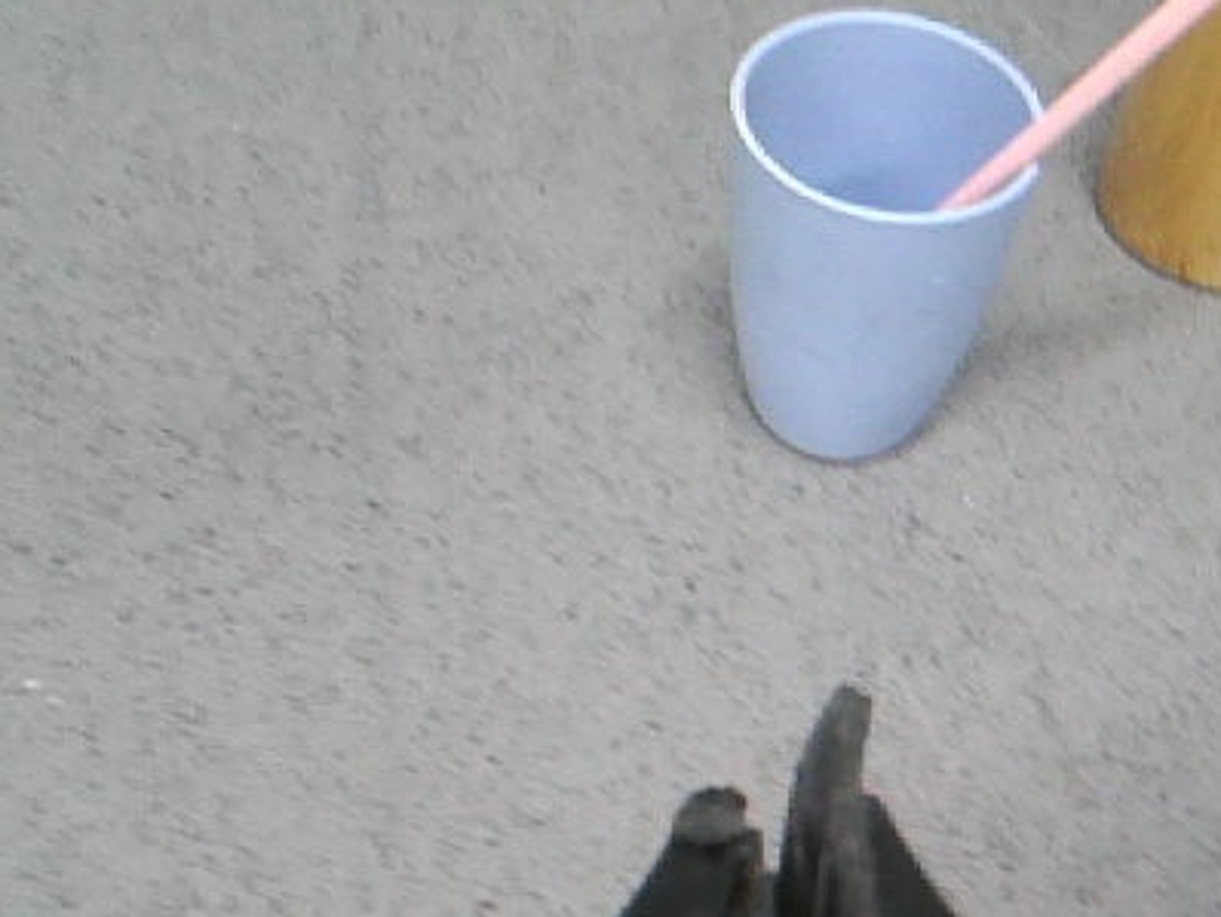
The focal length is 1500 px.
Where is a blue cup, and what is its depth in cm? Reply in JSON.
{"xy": [869, 111], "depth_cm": 40.9}
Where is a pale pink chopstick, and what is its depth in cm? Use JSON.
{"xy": [986, 179], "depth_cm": 36.1}
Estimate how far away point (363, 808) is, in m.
0.364
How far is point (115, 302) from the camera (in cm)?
44.9
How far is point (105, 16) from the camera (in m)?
0.524
